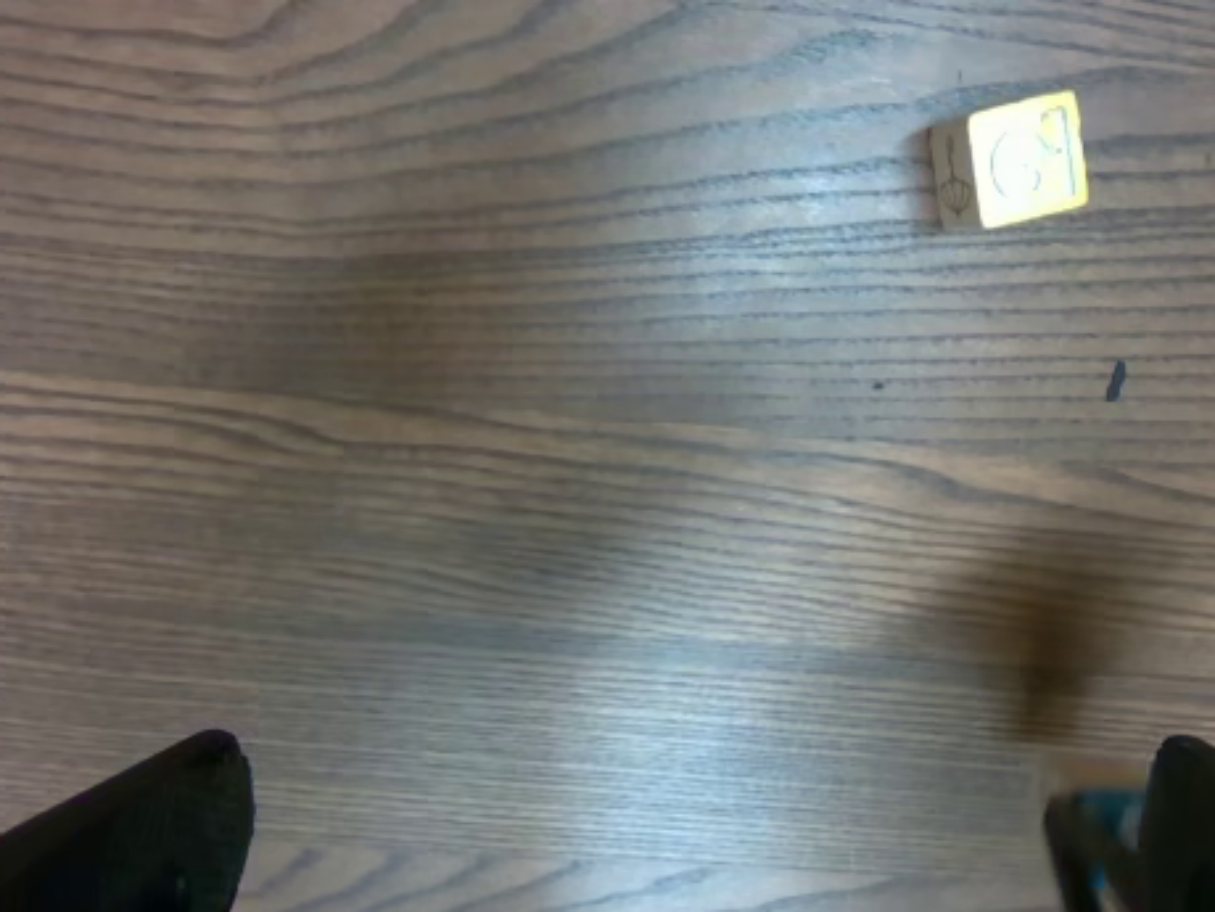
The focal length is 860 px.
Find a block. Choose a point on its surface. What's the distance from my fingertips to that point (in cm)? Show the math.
Where the fingertips would meet: pixel (676, 782), depth: about 9.5 cm
Block: pixel (1007, 154), depth: about 22.4 cm
Ahead = object depth - fingertip depth = 22.4 - 9.5 = 12.9 cm
Right of the fingertips: about 8.5 cm
Down from the fingertips: about -11.9 cm
Straight-line distance = sqrt(ahead^2 + right^2 + down^2) = sqrt(12.9^2 + 8.5^2 + (-11.9)^2) = 19.5 cm
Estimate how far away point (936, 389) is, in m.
0.27
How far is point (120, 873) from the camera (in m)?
0.07
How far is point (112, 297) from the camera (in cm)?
24.9
